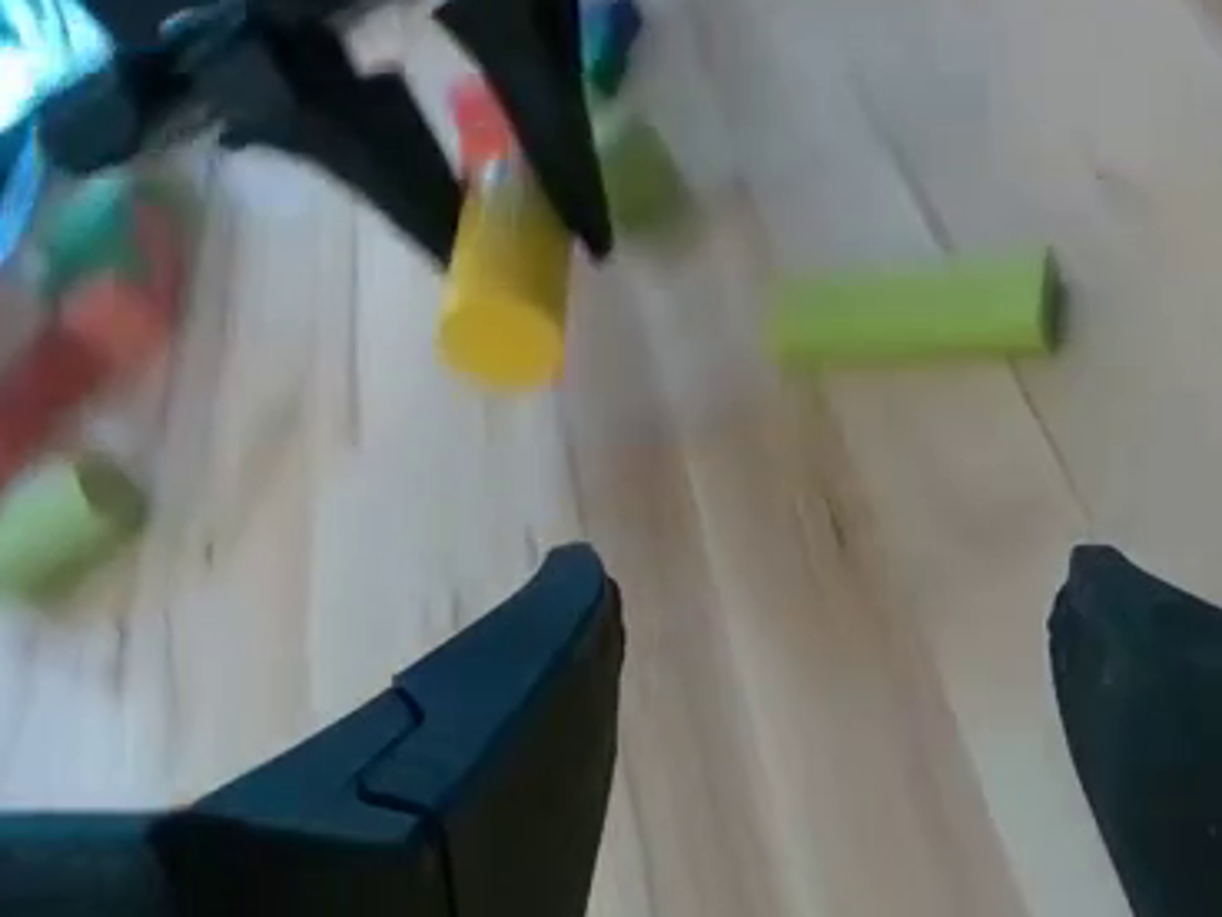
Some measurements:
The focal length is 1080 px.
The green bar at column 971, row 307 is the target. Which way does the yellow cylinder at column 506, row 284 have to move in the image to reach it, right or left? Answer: right
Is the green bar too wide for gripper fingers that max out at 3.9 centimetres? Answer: no
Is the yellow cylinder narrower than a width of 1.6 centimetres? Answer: no
